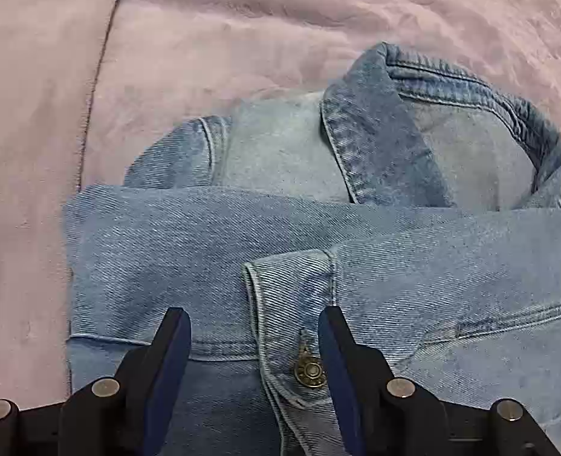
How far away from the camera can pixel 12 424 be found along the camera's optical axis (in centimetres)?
5.8

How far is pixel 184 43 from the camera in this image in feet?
0.782

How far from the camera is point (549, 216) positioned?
0.664ft

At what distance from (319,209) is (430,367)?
4.29 inches

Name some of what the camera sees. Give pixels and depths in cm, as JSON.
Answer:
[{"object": "collar", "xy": [377, 134], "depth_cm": 20.7}, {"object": "sleeve cuff", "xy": [293, 322], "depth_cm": 17.5}, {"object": "denim jacket", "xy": [372, 244], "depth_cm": 19.2}]

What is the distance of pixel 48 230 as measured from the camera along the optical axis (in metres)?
0.171

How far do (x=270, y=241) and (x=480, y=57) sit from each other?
0.277 m

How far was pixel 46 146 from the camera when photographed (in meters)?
0.185

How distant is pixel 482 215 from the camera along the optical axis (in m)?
0.193

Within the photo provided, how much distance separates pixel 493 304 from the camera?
0.628ft

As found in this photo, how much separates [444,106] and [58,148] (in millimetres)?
253

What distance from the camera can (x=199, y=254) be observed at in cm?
17.5

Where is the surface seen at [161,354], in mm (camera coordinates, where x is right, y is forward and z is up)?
(-30, 88, -33)

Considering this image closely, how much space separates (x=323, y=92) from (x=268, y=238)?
10.7 cm

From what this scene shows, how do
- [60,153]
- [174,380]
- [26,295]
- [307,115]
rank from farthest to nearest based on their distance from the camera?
[307,115]
[60,153]
[26,295]
[174,380]

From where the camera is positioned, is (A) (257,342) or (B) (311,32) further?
(B) (311,32)

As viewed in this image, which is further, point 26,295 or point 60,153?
point 60,153

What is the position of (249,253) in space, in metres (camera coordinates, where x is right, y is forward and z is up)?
(-0.015, 0.185, -0.013)
